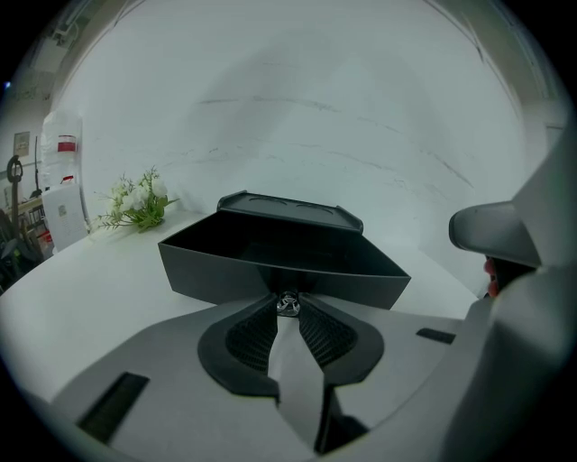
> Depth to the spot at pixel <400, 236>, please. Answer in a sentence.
I'd estimate 0.343 metres.
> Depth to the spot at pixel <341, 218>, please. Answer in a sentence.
I'd estimate 0.238 metres.
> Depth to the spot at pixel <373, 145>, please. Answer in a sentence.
I'd estimate 0.262 metres.
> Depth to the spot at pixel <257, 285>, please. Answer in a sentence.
I'd estimate 0.109 metres.
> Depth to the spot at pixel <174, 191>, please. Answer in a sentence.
I'd estimate 0.314 metres.
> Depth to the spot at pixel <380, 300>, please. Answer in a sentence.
I'd estimate 0.117 metres.
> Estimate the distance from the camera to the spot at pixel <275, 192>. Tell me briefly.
Somewhere near 0.313 metres.
